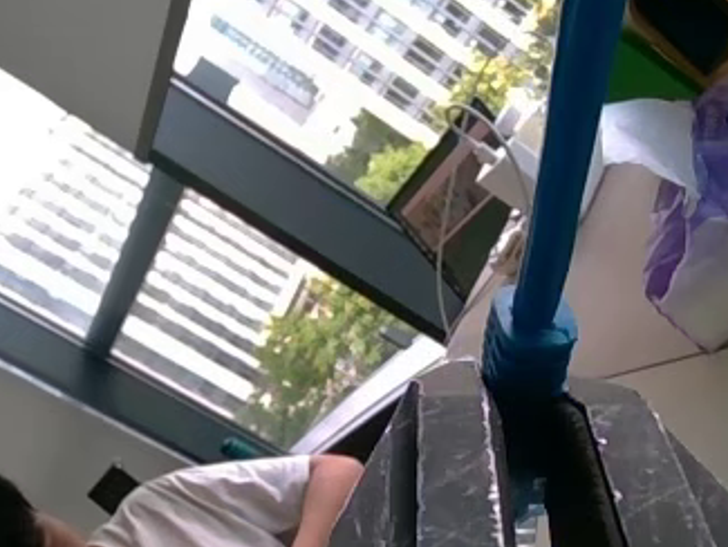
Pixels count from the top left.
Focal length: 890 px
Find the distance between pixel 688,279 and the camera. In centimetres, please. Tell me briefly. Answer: Maybe 36.8 cm.
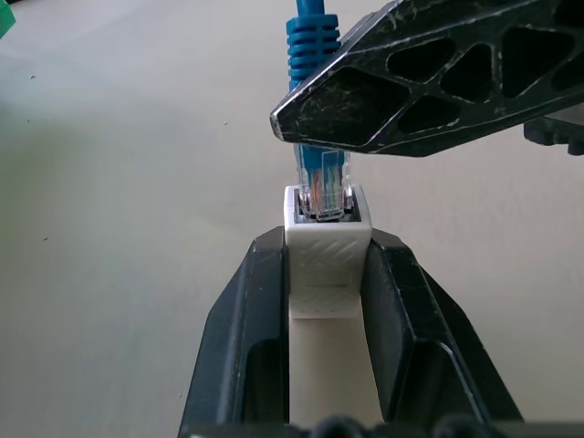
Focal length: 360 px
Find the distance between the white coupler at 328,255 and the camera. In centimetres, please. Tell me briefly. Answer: Maybe 8.6 cm.
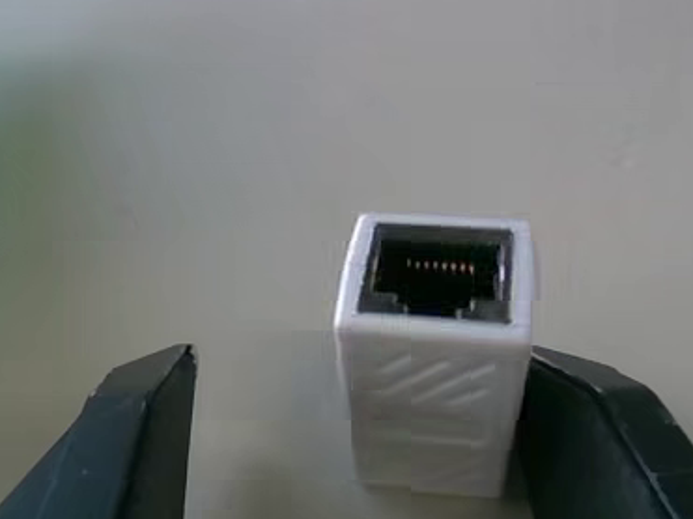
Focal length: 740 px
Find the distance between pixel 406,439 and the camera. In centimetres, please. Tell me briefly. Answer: Maybe 9.0 cm.
